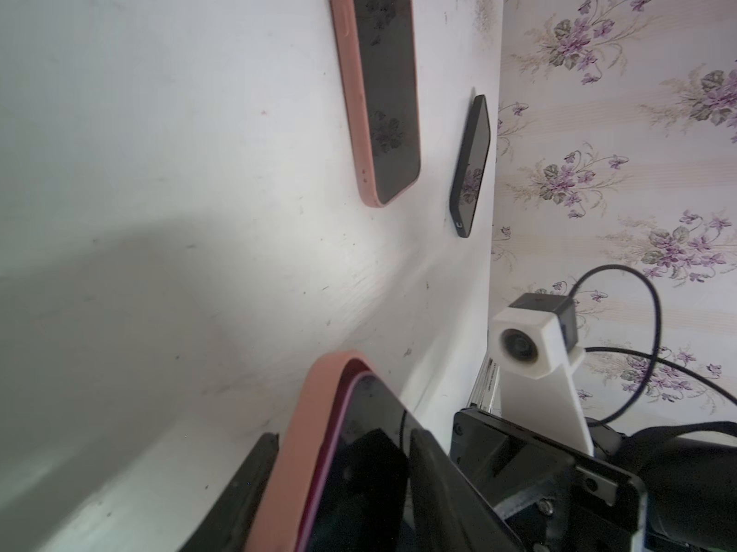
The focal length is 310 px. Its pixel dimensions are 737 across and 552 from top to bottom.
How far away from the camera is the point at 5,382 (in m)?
0.06

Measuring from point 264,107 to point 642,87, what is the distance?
2.149ft

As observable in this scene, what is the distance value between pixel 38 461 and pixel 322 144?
13.8cm

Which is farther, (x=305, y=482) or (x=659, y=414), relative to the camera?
(x=659, y=414)

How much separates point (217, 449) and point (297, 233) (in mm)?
84

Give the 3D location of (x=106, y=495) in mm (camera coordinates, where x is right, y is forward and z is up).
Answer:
(-72, 81, -56)

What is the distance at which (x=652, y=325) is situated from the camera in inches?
24.22

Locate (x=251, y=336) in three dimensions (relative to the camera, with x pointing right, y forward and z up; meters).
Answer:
(-0.046, 0.119, -0.022)

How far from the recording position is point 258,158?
0.11m

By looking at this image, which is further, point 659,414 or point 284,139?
point 659,414

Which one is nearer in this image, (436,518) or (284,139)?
(436,518)

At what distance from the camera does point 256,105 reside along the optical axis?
11.0 centimetres

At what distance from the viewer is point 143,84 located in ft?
0.26

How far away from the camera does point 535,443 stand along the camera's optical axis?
0.641 feet

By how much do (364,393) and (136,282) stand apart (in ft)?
0.23

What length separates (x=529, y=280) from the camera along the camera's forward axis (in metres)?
0.69

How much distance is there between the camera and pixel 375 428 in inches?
3.51
